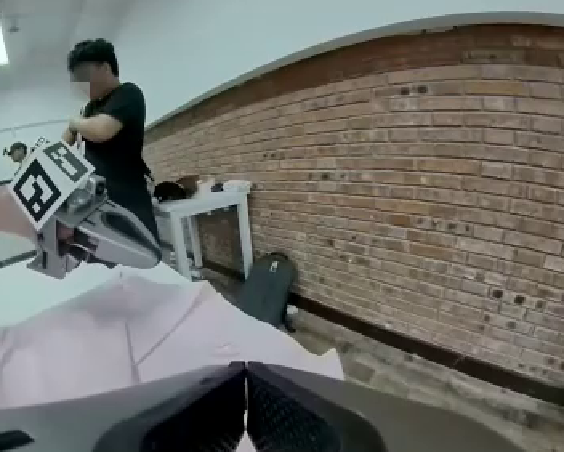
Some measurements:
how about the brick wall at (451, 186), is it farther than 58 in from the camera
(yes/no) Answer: no
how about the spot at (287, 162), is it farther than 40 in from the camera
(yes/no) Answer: yes
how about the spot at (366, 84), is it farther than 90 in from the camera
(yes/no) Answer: no
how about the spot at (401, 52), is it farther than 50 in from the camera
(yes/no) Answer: no
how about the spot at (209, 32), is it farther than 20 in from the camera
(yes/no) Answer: yes
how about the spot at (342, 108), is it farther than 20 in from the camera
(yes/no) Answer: yes
